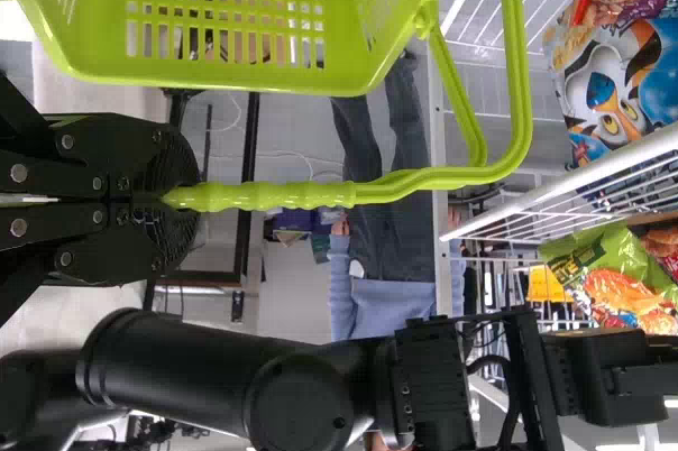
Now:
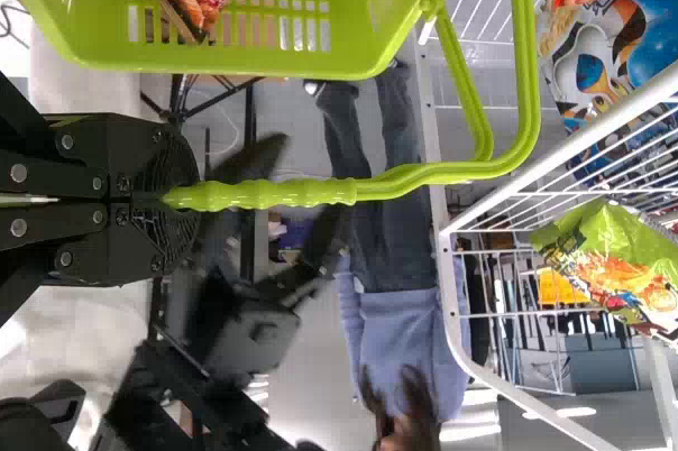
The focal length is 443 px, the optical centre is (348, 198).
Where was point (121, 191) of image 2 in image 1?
on the gripper
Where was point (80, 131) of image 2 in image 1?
on the gripper
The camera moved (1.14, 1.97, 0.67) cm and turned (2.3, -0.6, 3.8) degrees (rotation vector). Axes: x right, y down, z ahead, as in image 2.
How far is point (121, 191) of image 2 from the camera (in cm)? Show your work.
In image 1: it moves with the camera, so can't triangulate
Depth by eye ≈ 13.1 cm
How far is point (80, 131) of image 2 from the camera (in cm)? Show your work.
In image 1: it moves with the camera, so can't triangulate
Depth by eye ≈ 11.8 cm
